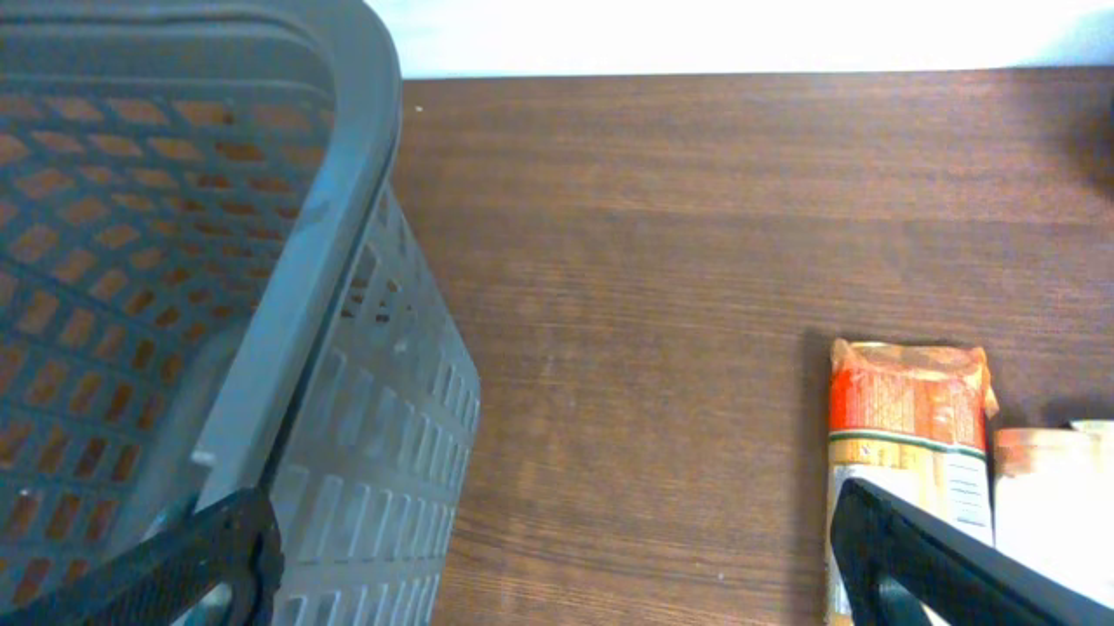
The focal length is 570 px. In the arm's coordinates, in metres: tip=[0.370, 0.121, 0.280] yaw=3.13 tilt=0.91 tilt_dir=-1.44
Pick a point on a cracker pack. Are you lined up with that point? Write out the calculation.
Cracker pack: pixel (911, 447)
Spot straight below the gripper: (635, 563)
Offset right in the picture ~ 0.163 m
Offset up in the picture ~ 0.061 m
Picture right, in the arm's axes = (cos(yaw), sin(yaw)) = (cos(3.13), sin(3.13)) = (-1.000, 0.012)
Picture up, in the arm's axes = (-sin(yaw), cos(yaw)) = (-0.012, -1.000)
Move = offset right * picture right + offset up * picture up = 0.163 * (-1.000, 0.012) + 0.061 * (-0.012, -1.000) = (-0.164, -0.059) m
Goal = tip + move = (0.370, 0.121) + (-0.164, -0.059) = (0.206, 0.062) m
Length of the move = sqrt((-0.164)**2 + (-0.059)**2) = 0.174 m
Lined up (within 0.02 m)? 0.174 >= 0.02, so no
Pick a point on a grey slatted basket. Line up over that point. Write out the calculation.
Grey slatted basket: pixel (211, 261)
Spot straight below the gripper: (635, 563)
Offset right in the picture ~ -0.268 m
Offset up in the picture ~ 0.179 m
Picture right, in the arm's axes = (cos(yaw), sin(yaw)) = (cos(3.13), sin(3.13)) = (-1.000, 0.012)
Picture up, in the arm's axes = (-sin(yaw), cos(yaw)) = (-0.012, -1.000)
Move = offset right * picture right + offset up * picture up = -0.268 * (-1.000, 0.012) + 0.179 * (-0.012, -1.000) = (0.266, -0.182) m
Goal = tip + move = (0.370, 0.121) + (0.266, -0.182) = (0.636, -0.061) m
Length of the move = sqrt(0.266**2 + (-0.182)**2) = 0.322 m
Already lined up (within 0.02 m)? 0.322 >= 0.02, so no
